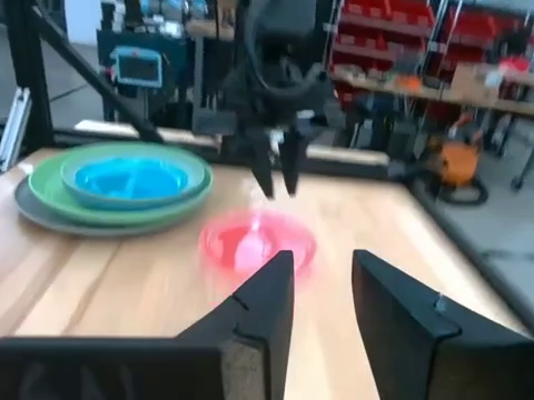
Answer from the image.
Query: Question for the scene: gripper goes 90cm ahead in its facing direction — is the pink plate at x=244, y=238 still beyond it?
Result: no
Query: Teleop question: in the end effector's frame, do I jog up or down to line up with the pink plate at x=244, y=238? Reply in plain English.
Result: For pointing at the pink plate at x=244, y=238, the required vertical shift in gripper coordinates is down.
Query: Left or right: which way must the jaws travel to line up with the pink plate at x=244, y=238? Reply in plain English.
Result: The side of the gripper that the pink plate at x=244, y=238 is on is the left.
